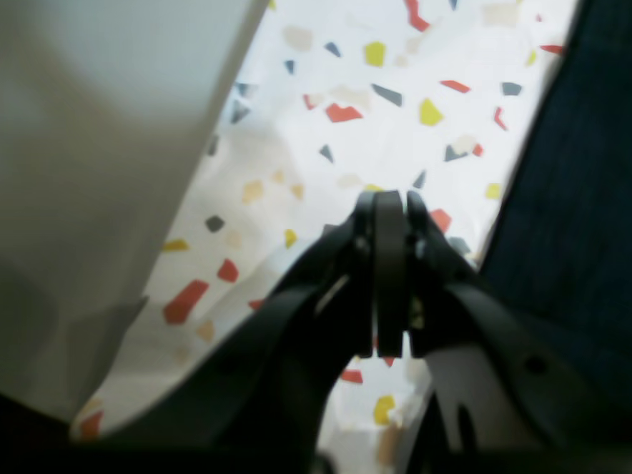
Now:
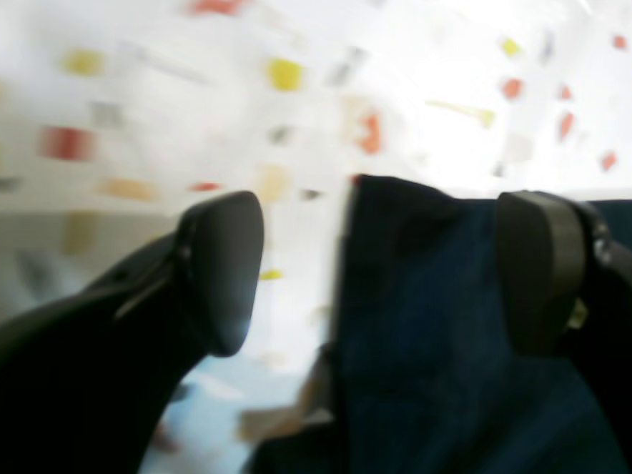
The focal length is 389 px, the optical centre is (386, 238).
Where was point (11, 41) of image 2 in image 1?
out of view
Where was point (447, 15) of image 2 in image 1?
out of view
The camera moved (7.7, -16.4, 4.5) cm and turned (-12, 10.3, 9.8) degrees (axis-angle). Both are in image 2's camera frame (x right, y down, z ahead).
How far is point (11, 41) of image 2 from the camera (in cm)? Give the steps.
In image 1: out of view, so can't triangulate
Estimated depth ~ 10.5 cm
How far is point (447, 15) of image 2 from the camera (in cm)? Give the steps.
In image 1: out of view, so can't triangulate
Estimated depth ~ 13.1 cm
